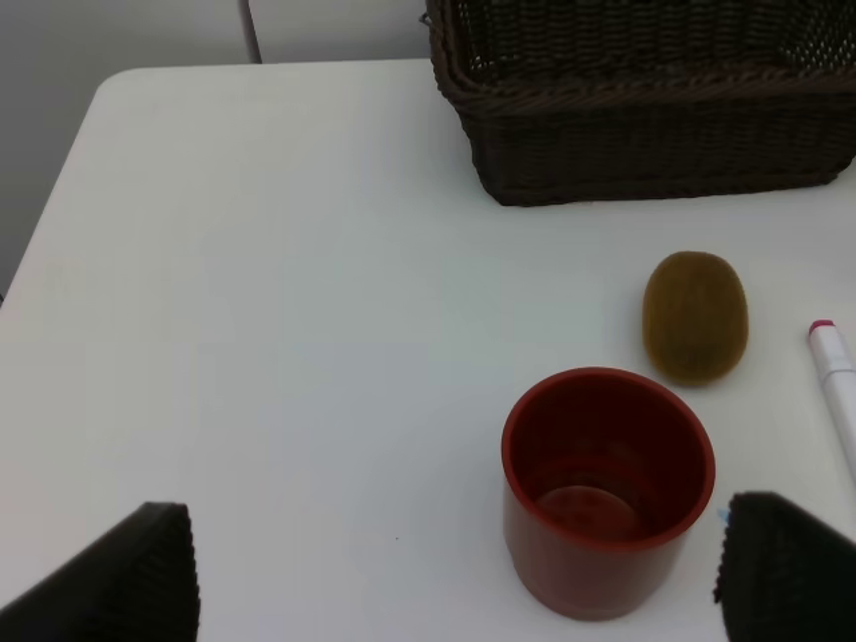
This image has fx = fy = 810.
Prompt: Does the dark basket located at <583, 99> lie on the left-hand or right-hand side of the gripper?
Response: Right.

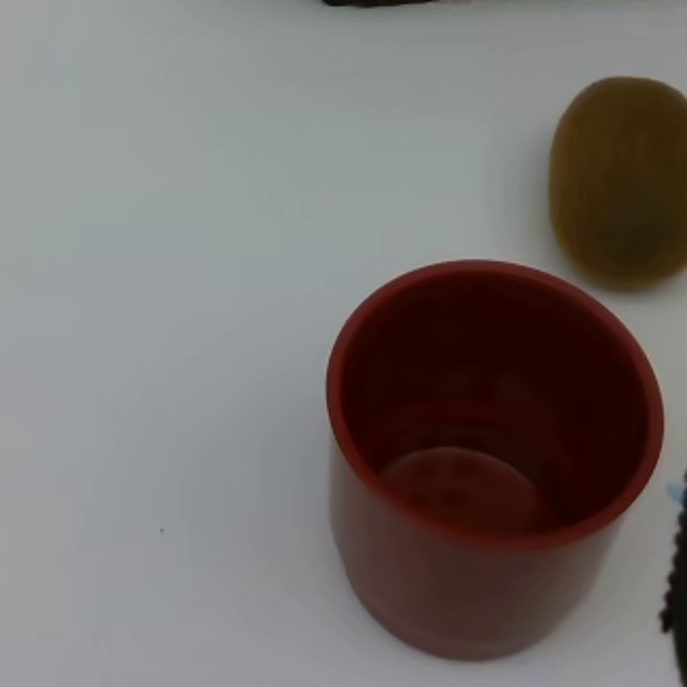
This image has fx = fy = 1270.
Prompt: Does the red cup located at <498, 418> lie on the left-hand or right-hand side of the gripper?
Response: Right.

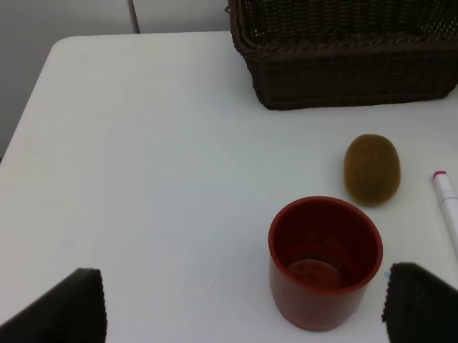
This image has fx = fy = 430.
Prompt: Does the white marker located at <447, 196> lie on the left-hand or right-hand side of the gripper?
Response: Right.

